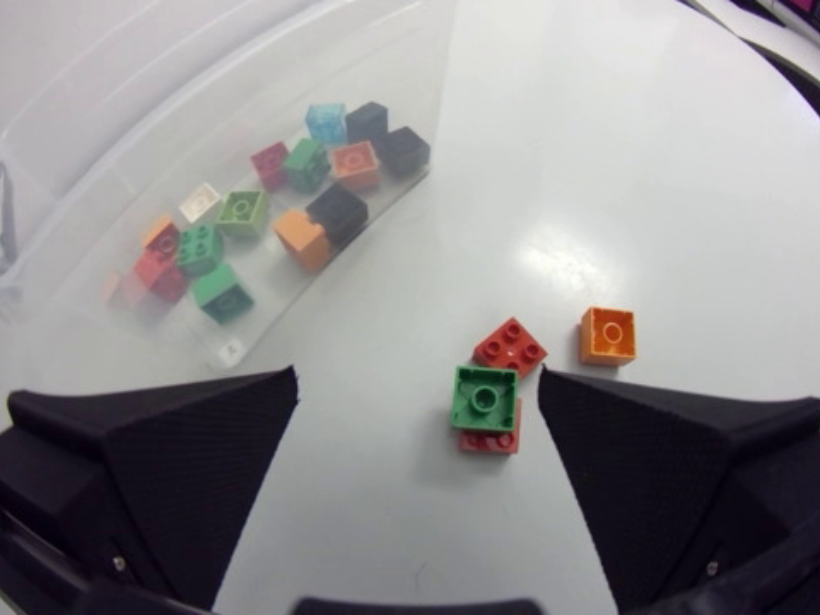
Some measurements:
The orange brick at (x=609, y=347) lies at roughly 21.6 centimetres from the camera.
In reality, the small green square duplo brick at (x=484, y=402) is 3.3 centimetres wide.
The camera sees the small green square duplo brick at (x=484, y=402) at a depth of 19.7 centimetres.
